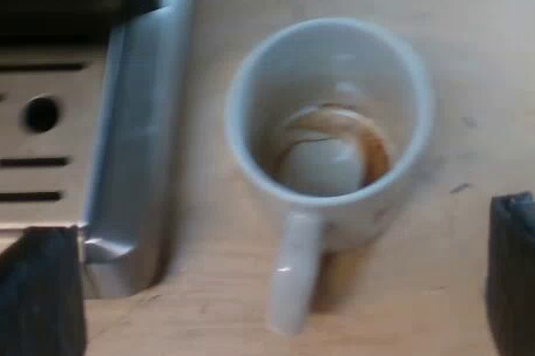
Operator: Which way does the white mug have to go in the picture to reach the handle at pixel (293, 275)? Up or down?
(A) down
(B) up
Robot: A
Operator: Is the handle too wide to fit between gripper fingers opened all the way to 30 mm?
(A) Yes
(B) No
Robot: B
